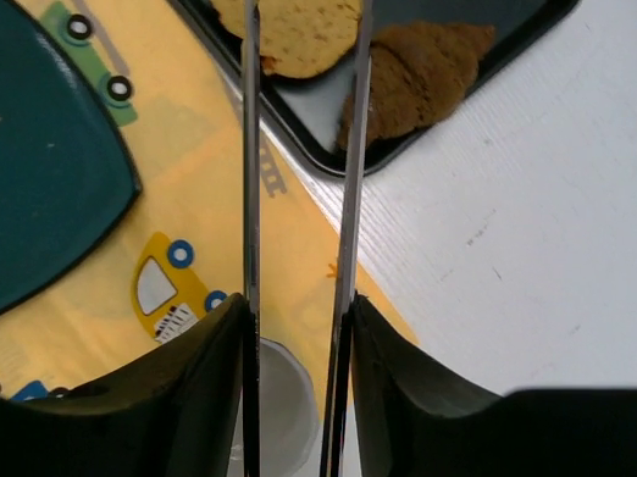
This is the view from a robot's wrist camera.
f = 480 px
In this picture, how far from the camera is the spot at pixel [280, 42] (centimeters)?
about 30.6 centimeters
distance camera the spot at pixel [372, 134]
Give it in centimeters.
about 30.1 centimeters
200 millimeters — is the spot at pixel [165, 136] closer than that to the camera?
no
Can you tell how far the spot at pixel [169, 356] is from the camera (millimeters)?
about 92 millimeters
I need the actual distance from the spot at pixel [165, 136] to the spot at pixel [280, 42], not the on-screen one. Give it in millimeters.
about 97 millimeters
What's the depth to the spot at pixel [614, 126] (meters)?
about 0.354 meters
